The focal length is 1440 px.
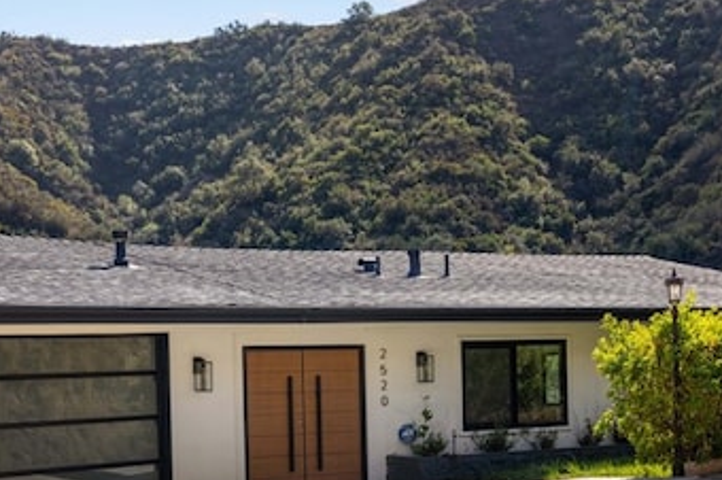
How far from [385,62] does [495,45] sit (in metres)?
4.87

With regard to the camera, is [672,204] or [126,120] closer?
[672,204]

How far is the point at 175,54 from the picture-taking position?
5965 centimetres

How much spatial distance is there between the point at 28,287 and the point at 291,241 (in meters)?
23.5

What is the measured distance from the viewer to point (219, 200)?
4363cm

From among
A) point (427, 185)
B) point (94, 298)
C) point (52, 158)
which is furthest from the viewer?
point (52, 158)

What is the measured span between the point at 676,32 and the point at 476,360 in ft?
110

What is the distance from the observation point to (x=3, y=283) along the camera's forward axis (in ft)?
51.4

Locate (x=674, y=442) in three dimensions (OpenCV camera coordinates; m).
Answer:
(3.39, 2.20, 15.87)

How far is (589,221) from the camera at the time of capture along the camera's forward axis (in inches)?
1614

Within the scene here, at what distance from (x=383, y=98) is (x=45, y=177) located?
39.1ft

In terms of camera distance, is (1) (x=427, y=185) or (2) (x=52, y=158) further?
(2) (x=52, y=158)

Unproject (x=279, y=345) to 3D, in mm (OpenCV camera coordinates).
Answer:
(-1018, 1307, 17890)

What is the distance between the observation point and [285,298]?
17678mm

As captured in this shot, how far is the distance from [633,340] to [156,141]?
3817 cm

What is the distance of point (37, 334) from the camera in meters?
15.7

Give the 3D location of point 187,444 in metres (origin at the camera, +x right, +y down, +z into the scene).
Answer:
(-2.05, 2.43, 17.01)

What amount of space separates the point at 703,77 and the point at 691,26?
14.0 feet

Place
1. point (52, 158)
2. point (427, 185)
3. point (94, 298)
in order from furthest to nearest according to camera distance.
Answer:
point (52, 158) → point (427, 185) → point (94, 298)

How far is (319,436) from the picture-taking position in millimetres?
18309

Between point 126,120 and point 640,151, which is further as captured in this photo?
point 126,120

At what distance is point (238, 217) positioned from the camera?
136ft

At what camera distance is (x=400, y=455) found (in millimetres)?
18796
